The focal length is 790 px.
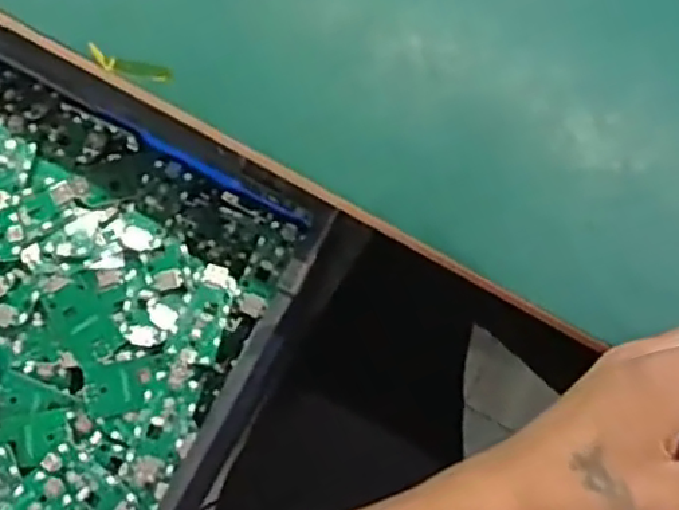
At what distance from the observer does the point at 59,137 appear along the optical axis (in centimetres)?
51.6

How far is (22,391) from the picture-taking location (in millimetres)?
486

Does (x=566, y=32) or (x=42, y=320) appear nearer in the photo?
(x=566, y=32)

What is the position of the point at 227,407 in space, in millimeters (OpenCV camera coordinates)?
(-66, 89, 463)

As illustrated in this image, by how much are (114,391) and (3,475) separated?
0.081m

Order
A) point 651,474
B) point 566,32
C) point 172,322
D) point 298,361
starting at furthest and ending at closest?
point 298,361 > point 172,322 > point 566,32 > point 651,474

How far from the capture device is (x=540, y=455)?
321mm

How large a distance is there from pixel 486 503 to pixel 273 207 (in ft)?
0.849

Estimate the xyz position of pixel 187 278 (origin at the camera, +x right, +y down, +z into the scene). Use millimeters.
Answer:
(-99, 15, 507)

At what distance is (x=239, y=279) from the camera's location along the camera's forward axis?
510mm

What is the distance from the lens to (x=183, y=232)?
0.515 metres

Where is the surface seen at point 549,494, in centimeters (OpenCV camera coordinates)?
(8.3, 9.4, 31.7)

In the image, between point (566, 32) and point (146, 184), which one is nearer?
point (566, 32)

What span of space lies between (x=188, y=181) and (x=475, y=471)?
28.7 centimetres

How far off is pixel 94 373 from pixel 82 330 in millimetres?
29

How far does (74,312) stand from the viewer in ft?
1.625

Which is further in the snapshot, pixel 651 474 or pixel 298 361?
pixel 298 361

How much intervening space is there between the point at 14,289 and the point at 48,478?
4.69 inches

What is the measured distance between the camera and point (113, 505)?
47.0 centimetres

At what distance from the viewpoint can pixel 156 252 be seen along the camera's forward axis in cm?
51.0

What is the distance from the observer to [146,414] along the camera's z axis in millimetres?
478

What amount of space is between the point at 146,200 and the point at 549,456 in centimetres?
30.8

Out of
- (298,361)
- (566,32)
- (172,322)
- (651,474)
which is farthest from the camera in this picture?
(298,361)
